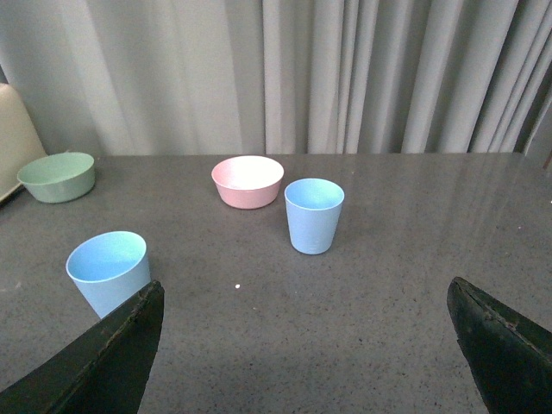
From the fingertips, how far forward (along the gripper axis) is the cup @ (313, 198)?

The cup @ (313, 198) is 353 mm ahead.

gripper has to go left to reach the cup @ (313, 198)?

No

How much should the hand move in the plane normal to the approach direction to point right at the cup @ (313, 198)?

Move the gripper 43 mm right and 158 mm down.

